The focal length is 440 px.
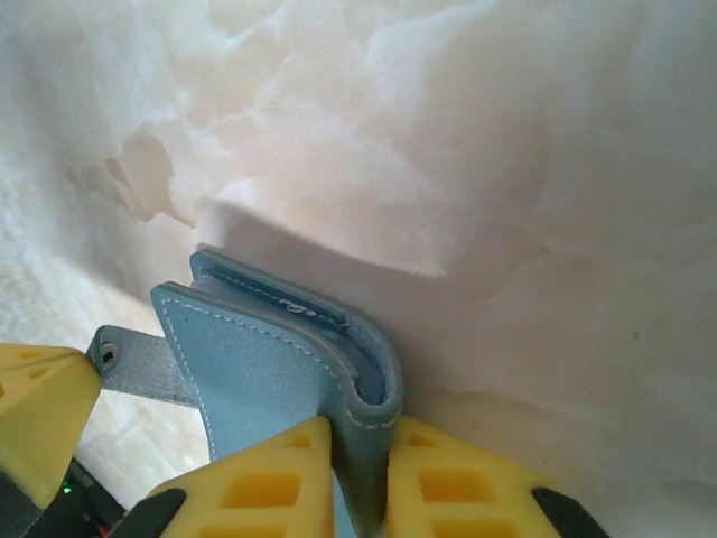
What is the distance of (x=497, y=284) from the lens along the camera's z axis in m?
0.073

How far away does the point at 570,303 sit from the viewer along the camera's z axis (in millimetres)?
67

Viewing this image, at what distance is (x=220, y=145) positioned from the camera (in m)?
0.103

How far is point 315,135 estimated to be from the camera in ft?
0.276

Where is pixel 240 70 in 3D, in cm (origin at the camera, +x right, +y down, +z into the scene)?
(-2.4, -4.2, 8.9)

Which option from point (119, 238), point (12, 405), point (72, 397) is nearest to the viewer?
point (12, 405)

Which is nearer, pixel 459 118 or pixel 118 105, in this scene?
pixel 459 118

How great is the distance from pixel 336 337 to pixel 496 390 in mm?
34

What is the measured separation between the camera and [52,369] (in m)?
0.132

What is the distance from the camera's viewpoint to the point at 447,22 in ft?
0.202

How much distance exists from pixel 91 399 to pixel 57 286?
11.7cm

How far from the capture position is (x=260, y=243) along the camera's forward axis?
4.24 inches

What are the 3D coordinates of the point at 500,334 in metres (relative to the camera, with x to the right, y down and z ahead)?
(0.025, 0.011, 0.076)

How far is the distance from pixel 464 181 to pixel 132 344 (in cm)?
12.5

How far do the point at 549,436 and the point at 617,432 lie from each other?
1.2 cm

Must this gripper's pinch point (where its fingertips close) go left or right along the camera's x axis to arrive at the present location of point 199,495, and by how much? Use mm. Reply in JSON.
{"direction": "left", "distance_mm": 23}

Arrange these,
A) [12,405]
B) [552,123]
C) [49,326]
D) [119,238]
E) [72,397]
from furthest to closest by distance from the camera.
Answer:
[49,326], [119,238], [72,397], [12,405], [552,123]

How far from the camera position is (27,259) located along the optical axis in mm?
243

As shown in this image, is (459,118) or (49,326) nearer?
(459,118)

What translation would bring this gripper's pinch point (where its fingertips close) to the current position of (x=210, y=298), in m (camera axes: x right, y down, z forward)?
(-0.034, -0.030, 0.005)

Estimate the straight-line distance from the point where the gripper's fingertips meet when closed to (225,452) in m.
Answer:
0.056

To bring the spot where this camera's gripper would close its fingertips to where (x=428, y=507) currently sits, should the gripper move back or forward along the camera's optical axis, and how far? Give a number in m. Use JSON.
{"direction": "back", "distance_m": 0.034}

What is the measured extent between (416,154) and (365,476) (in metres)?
0.058

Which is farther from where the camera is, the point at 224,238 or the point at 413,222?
the point at 224,238

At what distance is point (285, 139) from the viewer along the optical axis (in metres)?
0.089

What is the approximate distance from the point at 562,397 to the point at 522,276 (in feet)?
0.074

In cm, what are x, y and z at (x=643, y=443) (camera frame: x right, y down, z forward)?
(4.5, 2.6, 6.8)
